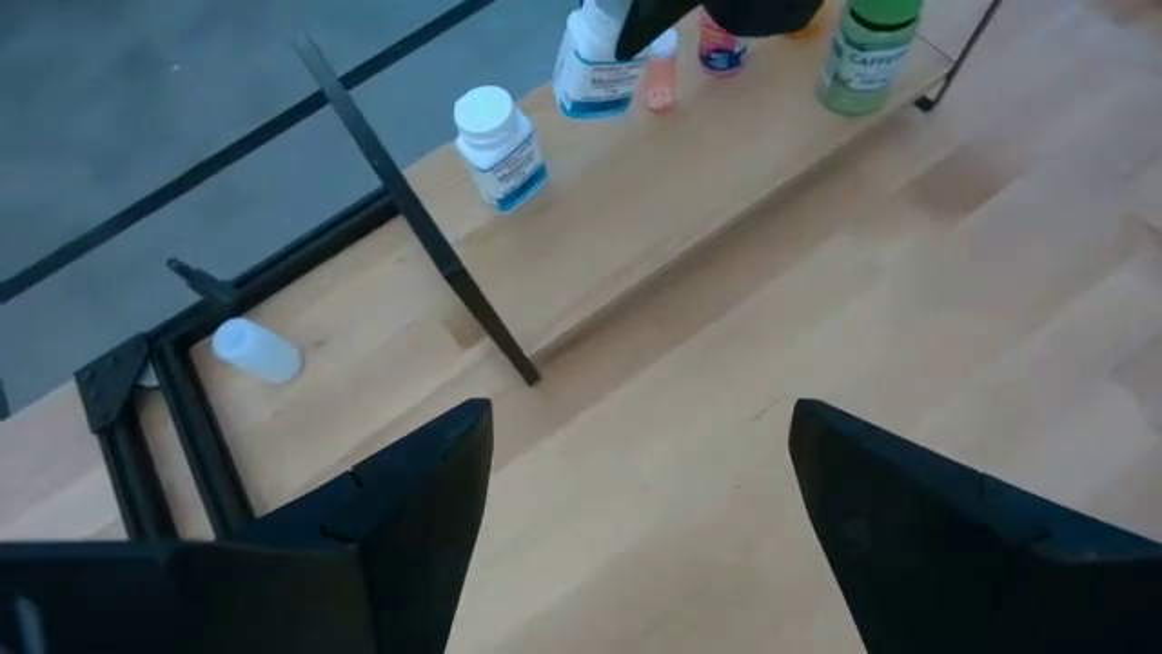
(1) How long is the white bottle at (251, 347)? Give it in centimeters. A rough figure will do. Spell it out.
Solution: Seven centimetres.
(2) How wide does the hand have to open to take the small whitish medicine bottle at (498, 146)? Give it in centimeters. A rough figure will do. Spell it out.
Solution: Five centimetres.
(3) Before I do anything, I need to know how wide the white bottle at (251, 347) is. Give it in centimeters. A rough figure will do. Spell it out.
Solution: Three centimetres.
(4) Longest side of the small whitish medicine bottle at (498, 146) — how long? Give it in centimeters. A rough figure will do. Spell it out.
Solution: Nine centimetres.
